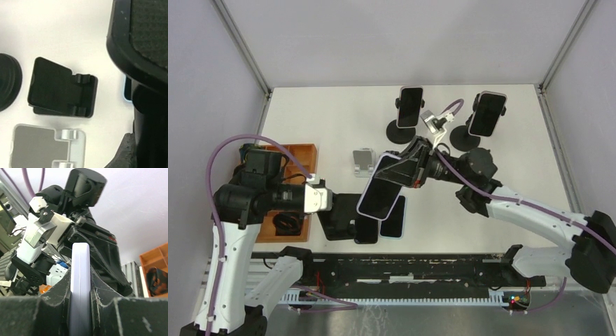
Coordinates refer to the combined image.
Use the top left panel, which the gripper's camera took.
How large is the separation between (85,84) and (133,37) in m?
0.405

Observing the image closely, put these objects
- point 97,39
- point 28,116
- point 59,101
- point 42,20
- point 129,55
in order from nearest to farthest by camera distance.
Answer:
point 129,55 → point 59,101 → point 97,39 → point 28,116 → point 42,20

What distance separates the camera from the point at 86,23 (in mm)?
539

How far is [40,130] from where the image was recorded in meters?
0.445

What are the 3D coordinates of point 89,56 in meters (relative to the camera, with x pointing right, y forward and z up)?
(0.012, 0.516, 0.046)

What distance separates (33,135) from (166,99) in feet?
1.168

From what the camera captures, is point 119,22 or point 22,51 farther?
point 22,51

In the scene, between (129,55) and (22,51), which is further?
(22,51)

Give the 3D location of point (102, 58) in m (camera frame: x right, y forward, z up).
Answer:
(0.032, 0.502, 0.042)

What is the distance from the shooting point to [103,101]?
480 mm

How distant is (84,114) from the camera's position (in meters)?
0.477

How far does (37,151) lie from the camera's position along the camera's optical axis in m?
0.438

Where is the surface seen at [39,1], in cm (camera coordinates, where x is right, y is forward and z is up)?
(-7.9, 61.1, 15.7)

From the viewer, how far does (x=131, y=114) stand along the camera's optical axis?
448 mm

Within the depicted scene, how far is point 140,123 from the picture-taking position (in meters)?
0.109

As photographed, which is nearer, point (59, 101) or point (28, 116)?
point (59, 101)

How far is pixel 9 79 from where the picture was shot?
57.8 cm

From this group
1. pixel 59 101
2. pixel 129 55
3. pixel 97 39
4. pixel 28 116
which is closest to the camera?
pixel 129 55

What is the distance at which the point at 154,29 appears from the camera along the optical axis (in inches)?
3.84

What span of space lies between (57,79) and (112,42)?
14.67 inches

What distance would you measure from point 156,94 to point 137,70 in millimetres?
19

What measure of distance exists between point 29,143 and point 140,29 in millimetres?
364

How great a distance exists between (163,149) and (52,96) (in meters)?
0.348
